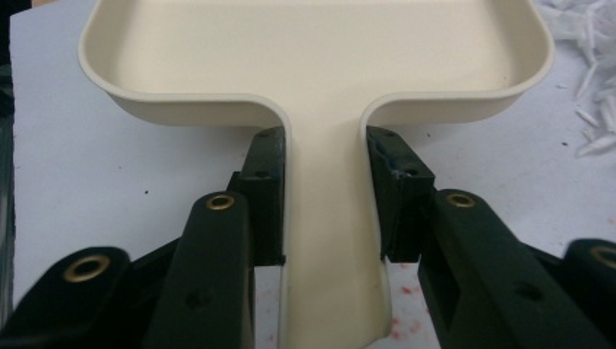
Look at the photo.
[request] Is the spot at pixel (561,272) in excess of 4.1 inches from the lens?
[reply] Nope
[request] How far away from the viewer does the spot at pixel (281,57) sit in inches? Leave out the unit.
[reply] 5.0
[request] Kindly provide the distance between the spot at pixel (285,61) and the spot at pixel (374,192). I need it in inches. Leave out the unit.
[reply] 2.7
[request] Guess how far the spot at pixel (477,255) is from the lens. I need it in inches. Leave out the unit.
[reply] 2.1
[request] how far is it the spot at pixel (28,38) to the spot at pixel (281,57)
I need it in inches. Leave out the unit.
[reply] 9.3
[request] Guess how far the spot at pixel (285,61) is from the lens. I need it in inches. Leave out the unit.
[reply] 5.0
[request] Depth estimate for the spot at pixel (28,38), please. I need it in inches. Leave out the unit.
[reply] 9.4
